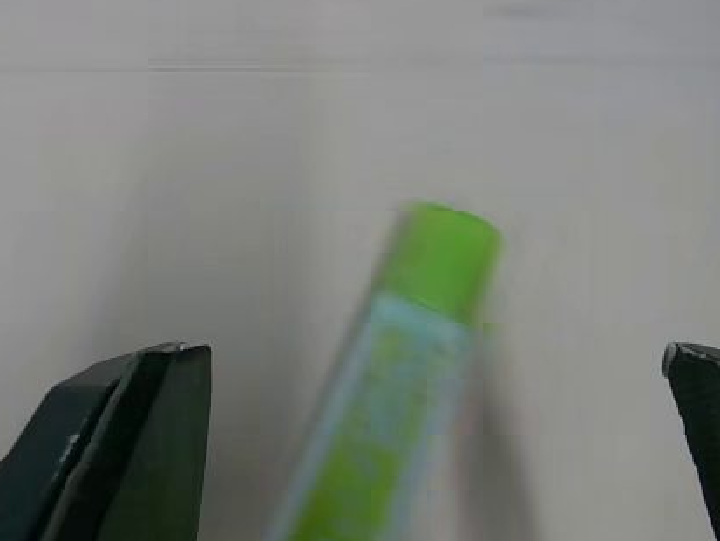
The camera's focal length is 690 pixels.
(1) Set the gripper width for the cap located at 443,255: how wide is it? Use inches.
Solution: around 1.1 inches
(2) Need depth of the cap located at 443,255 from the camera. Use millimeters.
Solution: around 182 millimeters
